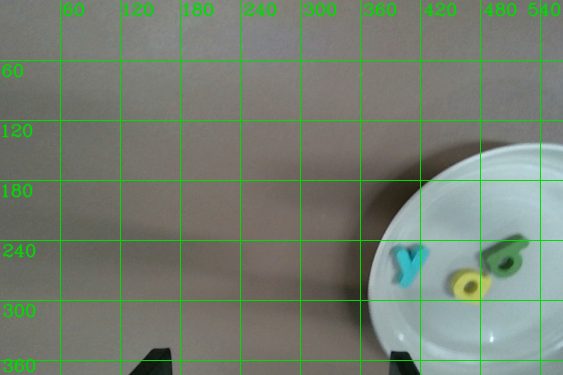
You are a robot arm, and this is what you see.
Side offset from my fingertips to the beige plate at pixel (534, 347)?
194 millimeters to the right
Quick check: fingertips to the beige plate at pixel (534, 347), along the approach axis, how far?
124 millimeters
